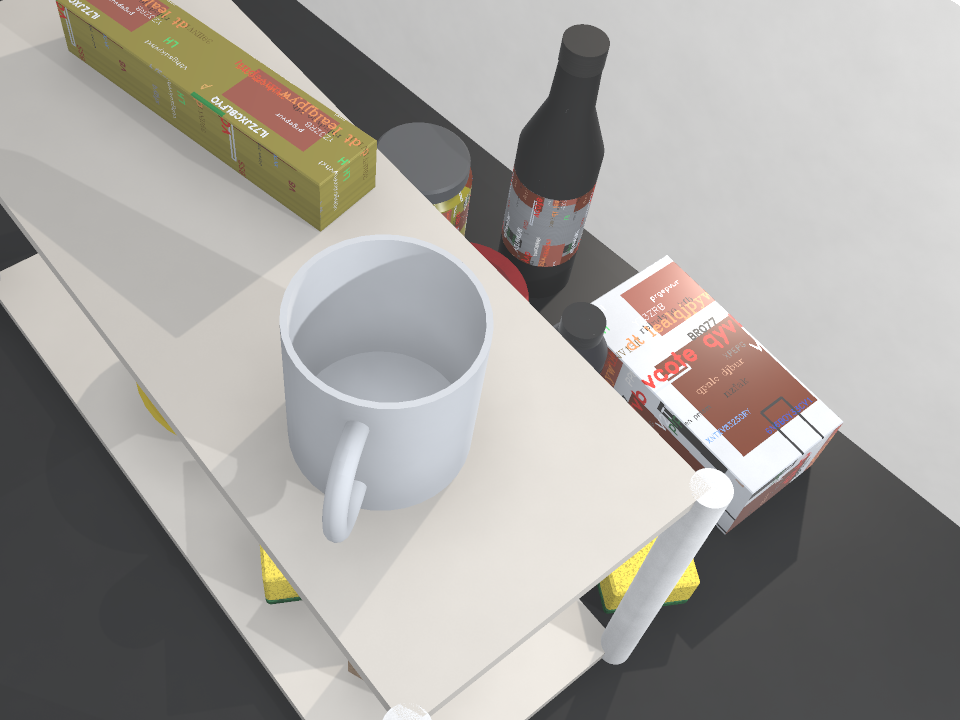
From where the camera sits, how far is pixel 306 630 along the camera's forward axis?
70.2cm

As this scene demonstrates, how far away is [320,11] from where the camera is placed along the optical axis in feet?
4.881

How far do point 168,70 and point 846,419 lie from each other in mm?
854

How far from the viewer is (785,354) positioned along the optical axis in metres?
1.216

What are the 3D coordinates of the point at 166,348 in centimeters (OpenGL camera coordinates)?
(-15.3, 0.6, -54.8)

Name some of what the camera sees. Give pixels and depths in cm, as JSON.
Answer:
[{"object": "box", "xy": [226, 103], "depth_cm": 59.0}]

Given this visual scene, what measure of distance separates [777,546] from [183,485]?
40.8 cm

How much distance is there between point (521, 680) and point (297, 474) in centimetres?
25.8

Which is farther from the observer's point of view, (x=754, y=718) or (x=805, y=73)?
(x=805, y=73)

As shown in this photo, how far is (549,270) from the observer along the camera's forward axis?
84.9cm

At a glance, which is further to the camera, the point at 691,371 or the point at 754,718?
the point at 691,371

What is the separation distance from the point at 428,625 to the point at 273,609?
25.1cm

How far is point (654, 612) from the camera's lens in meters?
0.647

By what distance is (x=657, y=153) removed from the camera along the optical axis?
3.868 ft

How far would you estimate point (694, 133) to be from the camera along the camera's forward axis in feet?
3.686

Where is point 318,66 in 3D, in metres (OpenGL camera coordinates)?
(-0.142, 0.259, -0.992)

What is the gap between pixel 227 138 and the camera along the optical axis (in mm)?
596

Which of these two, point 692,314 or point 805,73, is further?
point 805,73
